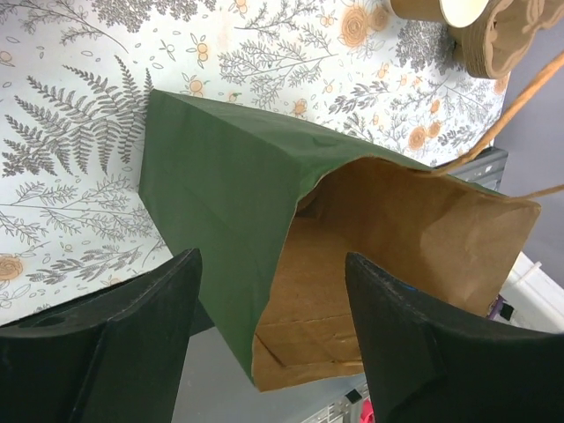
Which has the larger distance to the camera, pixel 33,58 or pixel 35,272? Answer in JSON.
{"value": "pixel 35,272"}
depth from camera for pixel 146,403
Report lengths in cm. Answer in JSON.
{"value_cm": 8.7}
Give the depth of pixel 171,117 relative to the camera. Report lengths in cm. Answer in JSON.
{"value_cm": 28.3}
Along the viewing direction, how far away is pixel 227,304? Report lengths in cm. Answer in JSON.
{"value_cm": 18.8}
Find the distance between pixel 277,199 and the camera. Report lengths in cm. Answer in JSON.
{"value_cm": 15.6}
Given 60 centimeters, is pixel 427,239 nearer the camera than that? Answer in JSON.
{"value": true}
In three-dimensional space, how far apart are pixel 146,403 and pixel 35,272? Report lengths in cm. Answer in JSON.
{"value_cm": 33.6}
